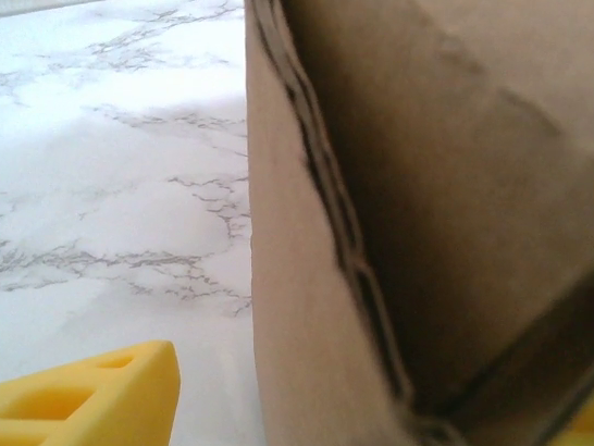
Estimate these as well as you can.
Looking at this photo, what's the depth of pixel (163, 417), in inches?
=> 3.4 in
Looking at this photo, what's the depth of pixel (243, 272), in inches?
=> 8.4 in
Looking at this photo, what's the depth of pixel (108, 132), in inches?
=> 10.2 in
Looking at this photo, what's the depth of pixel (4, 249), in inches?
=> 8.5 in
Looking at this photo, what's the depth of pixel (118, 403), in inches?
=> 2.7 in
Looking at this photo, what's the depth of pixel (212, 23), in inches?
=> 12.5 in
